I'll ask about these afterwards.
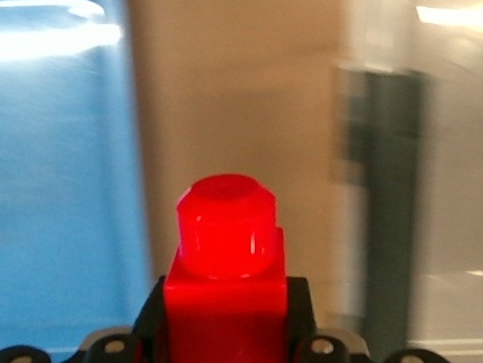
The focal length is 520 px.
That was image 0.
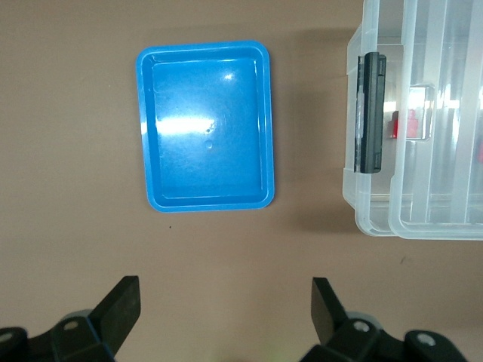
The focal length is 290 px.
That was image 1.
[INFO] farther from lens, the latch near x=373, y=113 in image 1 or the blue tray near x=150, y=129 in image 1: blue tray
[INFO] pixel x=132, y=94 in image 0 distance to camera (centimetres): 38.3
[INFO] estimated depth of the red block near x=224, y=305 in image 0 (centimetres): 13.2
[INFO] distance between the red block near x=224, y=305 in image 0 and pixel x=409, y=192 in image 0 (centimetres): 13.3
